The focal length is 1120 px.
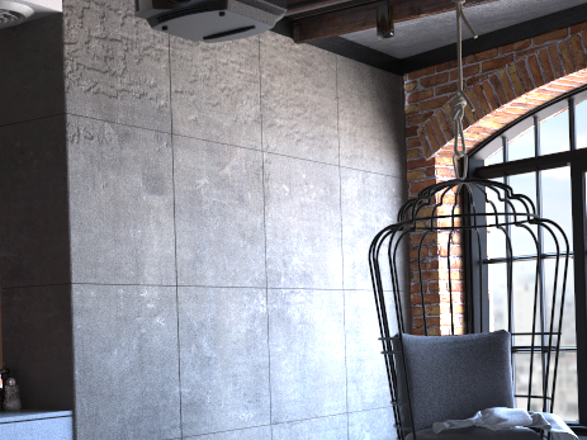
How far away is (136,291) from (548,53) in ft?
8.85

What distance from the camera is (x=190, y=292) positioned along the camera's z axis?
16.4 feet

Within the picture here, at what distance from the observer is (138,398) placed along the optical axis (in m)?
4.64

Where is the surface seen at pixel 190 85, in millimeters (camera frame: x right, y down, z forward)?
(-466, -605, 5143)

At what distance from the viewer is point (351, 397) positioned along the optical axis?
6.16 meters

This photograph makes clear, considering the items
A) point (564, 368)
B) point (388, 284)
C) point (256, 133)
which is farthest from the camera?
point (564, 368)

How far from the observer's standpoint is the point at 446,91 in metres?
6.72

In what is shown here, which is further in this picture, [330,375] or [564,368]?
[564,368]

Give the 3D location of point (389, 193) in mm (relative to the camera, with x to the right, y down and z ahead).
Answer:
(554, -149, 6713)

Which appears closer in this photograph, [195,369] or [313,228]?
[195,369]

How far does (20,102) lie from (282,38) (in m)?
1.71

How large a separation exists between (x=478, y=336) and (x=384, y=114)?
6.98ft

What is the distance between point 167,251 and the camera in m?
4.90

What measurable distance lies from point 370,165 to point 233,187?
138cm

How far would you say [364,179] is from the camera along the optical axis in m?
6.46

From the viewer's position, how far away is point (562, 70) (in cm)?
608

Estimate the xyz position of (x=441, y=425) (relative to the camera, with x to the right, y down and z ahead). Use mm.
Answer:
(597, 830, 4578)

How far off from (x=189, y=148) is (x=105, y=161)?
0.58 m

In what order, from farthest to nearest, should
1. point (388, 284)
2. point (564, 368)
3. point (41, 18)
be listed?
point (564, 368), point (388, 284), point (41, 18)

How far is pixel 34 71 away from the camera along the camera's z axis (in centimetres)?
452

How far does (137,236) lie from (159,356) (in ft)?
1.73

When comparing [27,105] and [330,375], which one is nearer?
[27,105]

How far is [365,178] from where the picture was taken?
6480 millimetres
